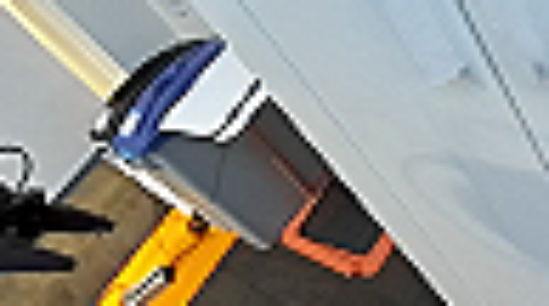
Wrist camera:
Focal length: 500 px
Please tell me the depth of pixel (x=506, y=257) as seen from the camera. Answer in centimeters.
Its depth is about 66 centimeters.
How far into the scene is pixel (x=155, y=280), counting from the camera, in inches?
Its depth is about 78 inches.
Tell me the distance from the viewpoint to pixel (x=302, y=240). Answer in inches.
Approximately 66 inches.
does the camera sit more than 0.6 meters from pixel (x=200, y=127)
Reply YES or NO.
YES
